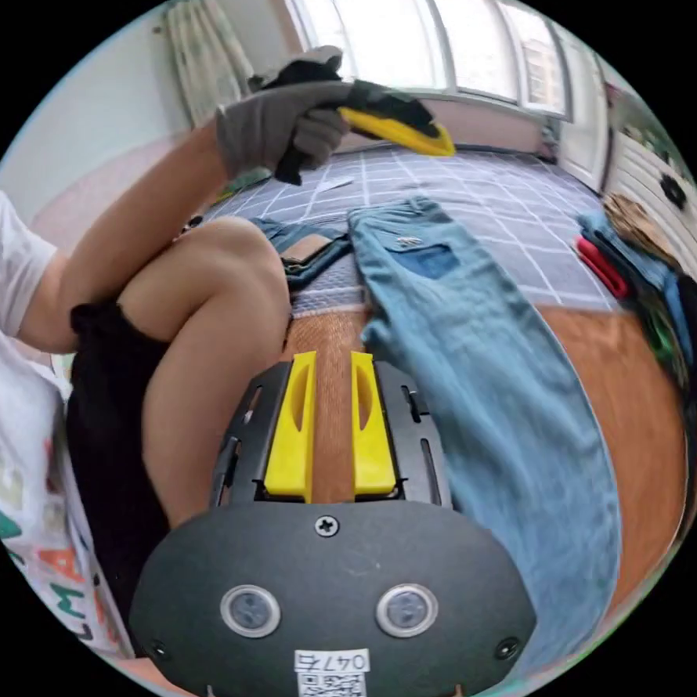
Operator: Depth check: is the spot at pixel (413,175) in front of the spot at pixel (383,536) from the camera's point of view?
Robot: no
Operator: Find the distance between the spot at pixel (413,319) and the camera.
Robot: about 32.2 cm
Operator: Depth to the spot at pixel (383,224), please.
Robot: about 47.2 cm
Operator: Of the spot at pixel (343,308) and the spot at pixel (503,362), which one is farther from the camera?
Robot: the spot at pixel (343,308)
Operator: I want to know how far the spot at pixel (468,308) is from the camera.
Robot: about 31.7 cm
